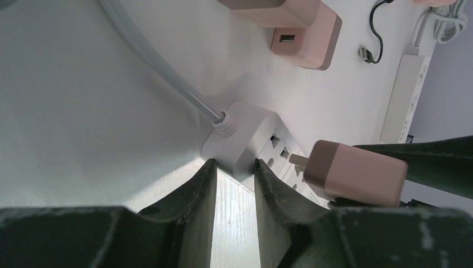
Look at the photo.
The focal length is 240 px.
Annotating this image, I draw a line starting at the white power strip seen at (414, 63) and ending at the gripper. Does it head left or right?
Left.
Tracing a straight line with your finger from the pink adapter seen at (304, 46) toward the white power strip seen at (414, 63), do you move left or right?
Right.
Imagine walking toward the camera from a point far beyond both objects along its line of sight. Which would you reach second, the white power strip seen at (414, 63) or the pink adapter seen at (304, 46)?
The pink adapter.
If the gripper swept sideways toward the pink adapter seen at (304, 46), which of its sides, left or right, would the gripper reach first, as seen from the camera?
Left.
